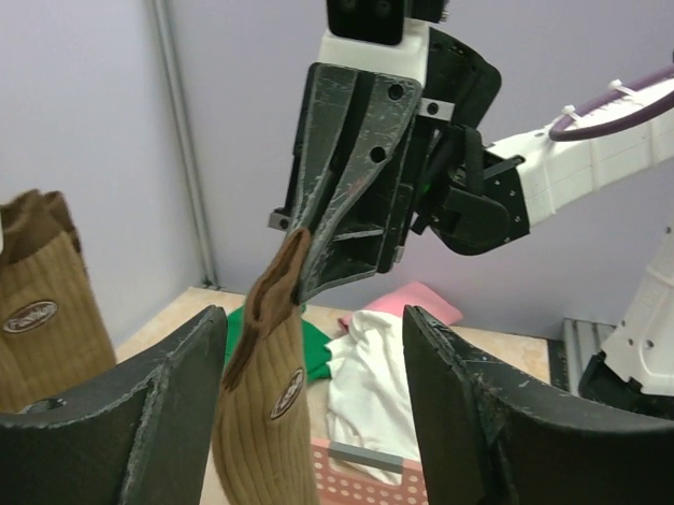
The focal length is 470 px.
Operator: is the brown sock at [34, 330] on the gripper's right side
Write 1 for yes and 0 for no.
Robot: 0
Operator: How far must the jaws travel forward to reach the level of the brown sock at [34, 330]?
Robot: Estimated 6.3 cm.
